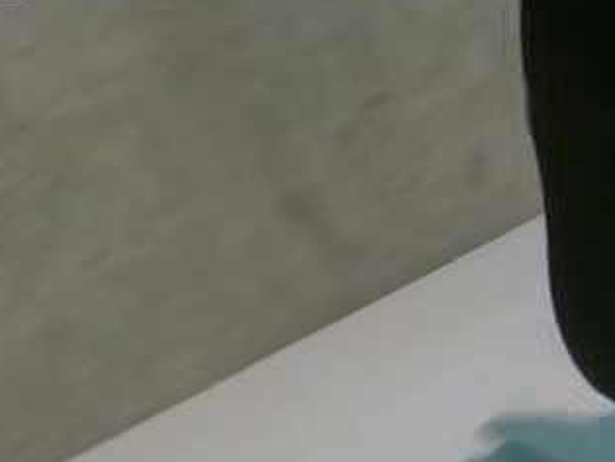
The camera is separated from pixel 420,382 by 50cm.
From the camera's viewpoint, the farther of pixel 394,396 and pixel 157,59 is pixel 157,59.
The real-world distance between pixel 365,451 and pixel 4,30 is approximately 43cm.
